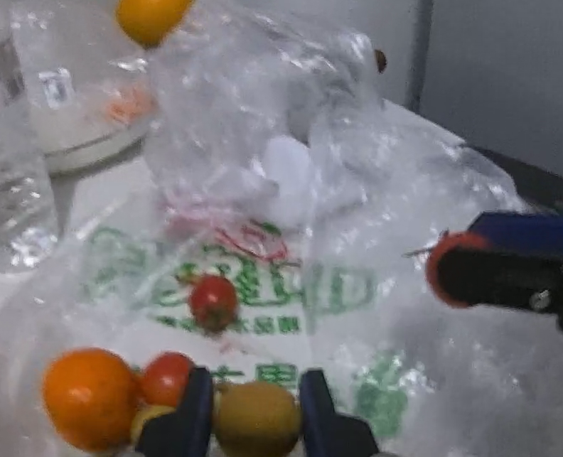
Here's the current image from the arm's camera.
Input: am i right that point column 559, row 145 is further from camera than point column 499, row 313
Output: Yes.
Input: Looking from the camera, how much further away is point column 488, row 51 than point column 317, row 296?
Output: 257 mm.
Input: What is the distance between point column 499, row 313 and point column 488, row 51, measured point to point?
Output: 430 mm.
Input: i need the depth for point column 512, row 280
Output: 112 mm.
